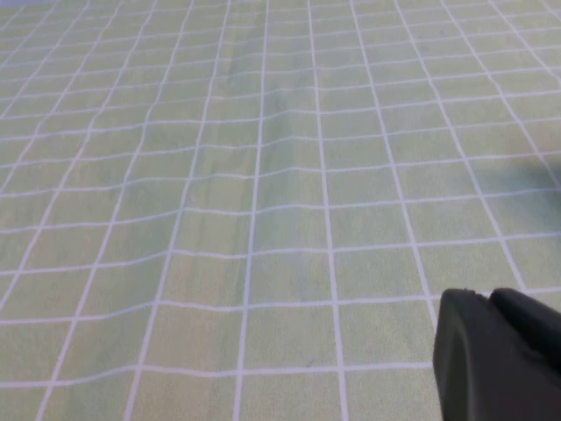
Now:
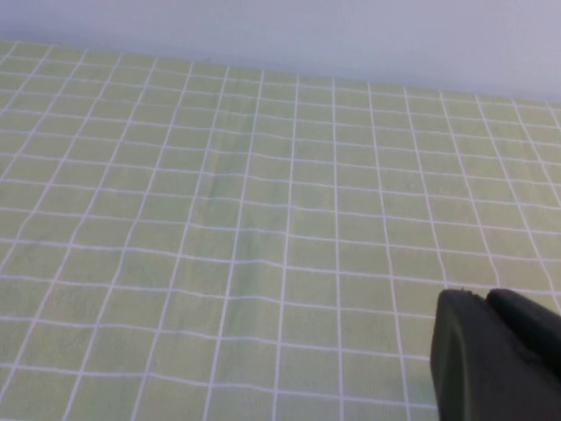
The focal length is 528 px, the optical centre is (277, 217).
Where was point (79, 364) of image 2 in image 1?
[109, 215]
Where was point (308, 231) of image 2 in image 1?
[339, 83]
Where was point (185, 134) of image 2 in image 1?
[196, 36]
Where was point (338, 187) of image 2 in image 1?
[365, 46]
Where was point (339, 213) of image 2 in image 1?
[370, 64]
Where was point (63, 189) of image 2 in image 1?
[78, 93]
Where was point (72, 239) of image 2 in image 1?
[90, 125]
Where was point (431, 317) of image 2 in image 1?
[492, 124]
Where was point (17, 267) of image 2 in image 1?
[38, 154]
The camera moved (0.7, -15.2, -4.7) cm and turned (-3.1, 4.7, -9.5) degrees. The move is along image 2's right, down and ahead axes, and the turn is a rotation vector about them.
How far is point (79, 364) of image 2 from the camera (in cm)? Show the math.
Match in image 1: (109, 215)
Lens distortion: small
Corrected for the turn = (109, 215) rotated by (3.1, -4.7, 9.5) degrees = (65, 154)
Shift in y = 154 − 364 = -210 px
Pixels from centre = 154 − 217 = -63 px
Depth = (focal length × move down − pixels from centre × move ahead) ÷ shift = (528 × (-15.2) − (-63) × (-4.7)) ÷ (-210) = (-8025.6 − 296.1) ÷ (-210) = -8321.7 ÷ (-210) = 39.6 cm
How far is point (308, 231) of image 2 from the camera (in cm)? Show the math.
Match in image 1: (339, 83)
Lens distortion: small
Corrected for the turn = (339, 83) rotated by (3.1, -4.7, 9.5) degrees = (320, 62)
Shift in y = 62 − 231 = -169 px
Pixels from centre = 62 − 217 = -155 px
Depth = (focal length × move down − pixels from centre × move ahead) ÷ shift = (528 × (-15.2) − (-155) × (-4.7)) ÷ (-169) = (-8025.6 − 728.5) ÷ (-169) = -8754.1 ÷ (-169) = 51.8 cm
